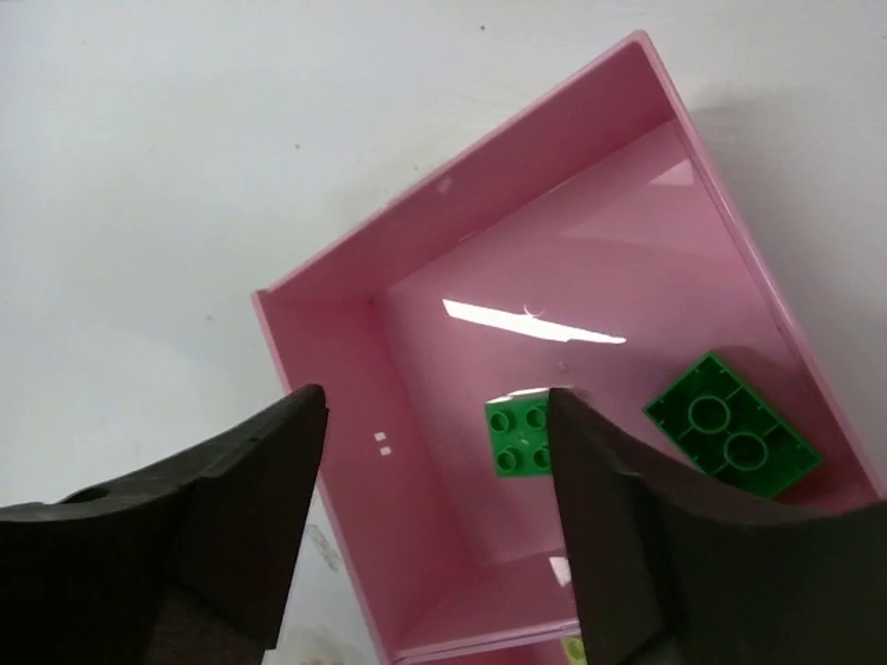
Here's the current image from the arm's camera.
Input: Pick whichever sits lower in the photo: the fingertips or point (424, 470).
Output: Point (424, 470)
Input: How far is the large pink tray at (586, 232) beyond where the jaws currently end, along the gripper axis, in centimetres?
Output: Approximately 9.4 centimetres
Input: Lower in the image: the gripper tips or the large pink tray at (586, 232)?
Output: The gripper tips
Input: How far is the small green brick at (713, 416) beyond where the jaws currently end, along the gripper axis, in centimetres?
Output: Approximately 1.6 centimetres
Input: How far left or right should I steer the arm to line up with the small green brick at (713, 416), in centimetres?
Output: Right 9.4 centimetres
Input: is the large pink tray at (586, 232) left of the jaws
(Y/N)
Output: N
